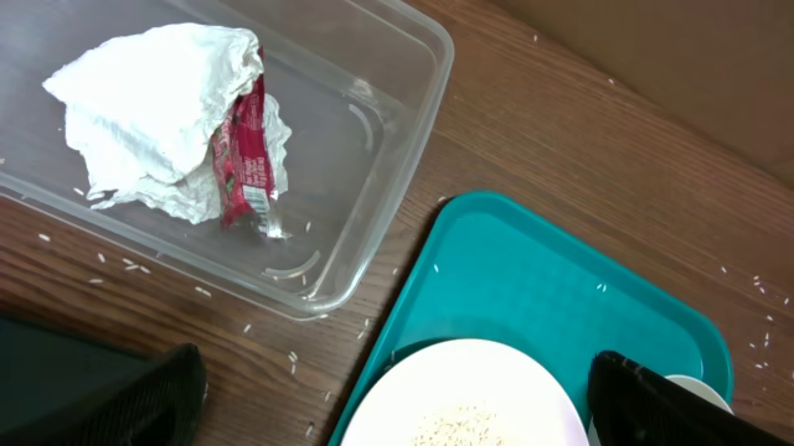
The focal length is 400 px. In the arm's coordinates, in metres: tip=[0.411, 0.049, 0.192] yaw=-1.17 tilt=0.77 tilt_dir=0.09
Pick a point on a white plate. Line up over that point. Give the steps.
White plate: at (475, 373)
Spot straight below the gripper: (313, 345)
Offset right in the image ≈ 0.115 m
Offset up in the image ≈ -0.019 m
Image right, in the arm's axes = (cos(yaw), sin(yaw)) = (cos(-1.17), sin(-1.17)) = (0.390, -0.921)
Image up, in the arm's axes = (-sin(yaw), cos(yaw)) = (0.921, 0.390)
Move = offset right * image right + offset up * image up = 0.115 * (0.390, -0.921) + (-0.019) * (0.921, 0.390) = (0.027, -0.113) m
Goal = tip + move = (0.411, 0.049) + (0.027, -0.113) = (0.438, -0.064) m
Length of the move = sqrt(0.027^2 + (-0.113)^2) = 0.116 m
Lined up to begin with (within 0.02 m)? 0.116 >= 0.02, so no
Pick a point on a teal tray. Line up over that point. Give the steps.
Teal tray: at (511, 292)
Spot straight below the gripper: (313, 345)
Offset right in the image ≈ 0.155 m
Offset up in the image ≈ 0.042 m
Image right, in the arm's axes = (cos(yaw), sin(yaw)) = (cos(-1.17), sin(-1.17)) = (0.390, -0.921)
Image up, in the arm's axes = (-sin(yaw), cos(yaw)) = (0.921, 0.390)
Move = offset right * image right + offset up * image up = 0.155 * (0.390, -0.921) + 0.042 * (0.921, 0.390) = (0.099, -0.126) m
Goal = tip + move = (0.411, 0.049) + (0.099, -0.126) = (0.510, -0.077) m
Length of the move = sqrt(0.099^2 + (-0.126)^2) = 0.160 m
Lined up to begin with (within 0.02 m)? 0.160 >= 0.02, so no
